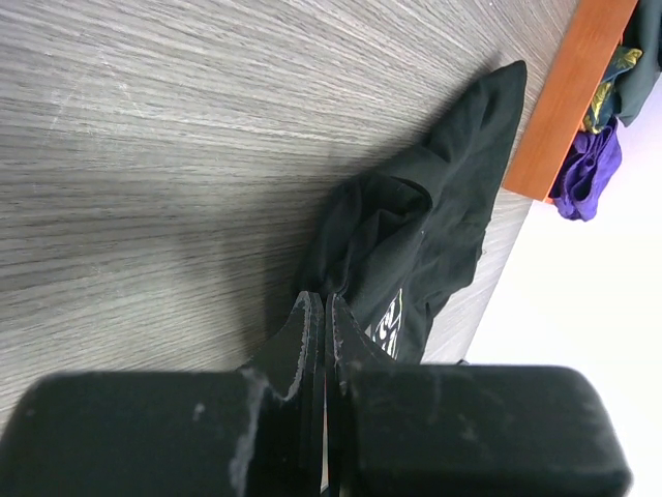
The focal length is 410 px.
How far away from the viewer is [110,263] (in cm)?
13.1

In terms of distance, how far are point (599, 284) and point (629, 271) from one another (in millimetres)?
44

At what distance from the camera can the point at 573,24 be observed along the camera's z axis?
0.404 meters

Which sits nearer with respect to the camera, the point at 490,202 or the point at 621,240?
the point at 490,202

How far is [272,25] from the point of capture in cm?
14.2

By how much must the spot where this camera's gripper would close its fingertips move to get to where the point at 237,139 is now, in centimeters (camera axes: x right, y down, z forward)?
(-3.2, -5.9, 0.1)

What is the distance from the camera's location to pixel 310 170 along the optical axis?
191 millimetres

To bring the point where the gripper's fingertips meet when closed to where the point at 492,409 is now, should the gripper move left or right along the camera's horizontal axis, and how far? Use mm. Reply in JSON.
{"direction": "right", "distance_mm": 16}

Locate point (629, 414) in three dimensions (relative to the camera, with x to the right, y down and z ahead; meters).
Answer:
(0.464, 0.255, 0.626)

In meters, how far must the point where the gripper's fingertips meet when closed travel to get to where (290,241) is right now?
0.059

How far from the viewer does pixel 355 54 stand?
181mm

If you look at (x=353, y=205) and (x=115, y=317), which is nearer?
(x=115, y=317)

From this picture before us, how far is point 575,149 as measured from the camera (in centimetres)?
45.0

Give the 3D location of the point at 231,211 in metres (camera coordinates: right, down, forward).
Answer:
(-0.040, -0.016, 0.163)

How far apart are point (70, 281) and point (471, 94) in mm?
254

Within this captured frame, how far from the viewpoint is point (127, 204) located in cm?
12.8

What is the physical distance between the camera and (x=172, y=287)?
0.509ft

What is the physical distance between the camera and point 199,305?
170mm

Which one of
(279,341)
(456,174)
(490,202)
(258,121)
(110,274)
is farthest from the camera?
(490,202)

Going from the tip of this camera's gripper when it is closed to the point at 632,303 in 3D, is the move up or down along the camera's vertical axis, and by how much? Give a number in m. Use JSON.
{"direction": "down", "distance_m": 0.063}

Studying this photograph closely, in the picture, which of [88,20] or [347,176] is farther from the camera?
[347,176]

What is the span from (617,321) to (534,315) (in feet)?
0.387

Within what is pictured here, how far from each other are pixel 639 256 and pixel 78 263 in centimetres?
72.1

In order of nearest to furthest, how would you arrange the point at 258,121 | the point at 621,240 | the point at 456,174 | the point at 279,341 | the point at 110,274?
the point at 279,341
the point at 110,274
the point at 258,121
the point at 456,174
the point at 621,240

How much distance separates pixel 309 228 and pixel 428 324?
0.213 metres

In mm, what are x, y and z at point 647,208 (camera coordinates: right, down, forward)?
(465, -62, 592)

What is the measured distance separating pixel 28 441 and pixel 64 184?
0.333 feet
